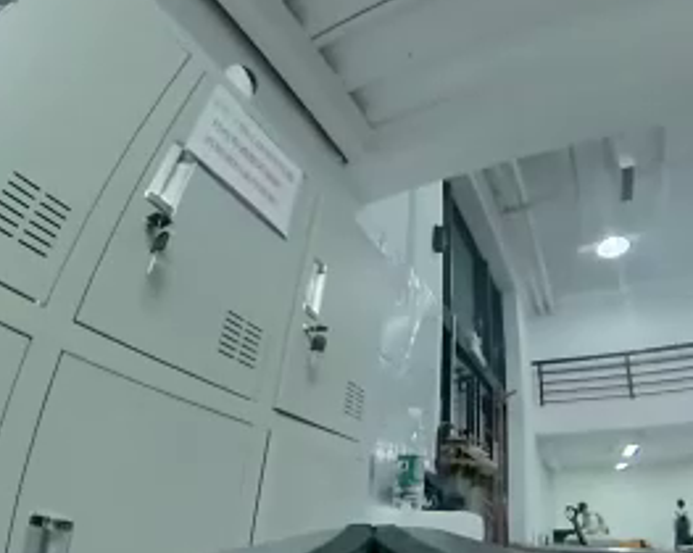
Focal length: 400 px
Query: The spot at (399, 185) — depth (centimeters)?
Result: 179 cm
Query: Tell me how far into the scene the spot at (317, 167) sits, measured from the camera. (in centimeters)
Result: 163 cm
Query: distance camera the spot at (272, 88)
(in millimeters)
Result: 1481 mm
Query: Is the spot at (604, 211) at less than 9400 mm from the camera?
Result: yes
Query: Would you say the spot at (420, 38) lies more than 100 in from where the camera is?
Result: no
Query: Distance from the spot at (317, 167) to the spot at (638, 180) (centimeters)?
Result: 444 cm
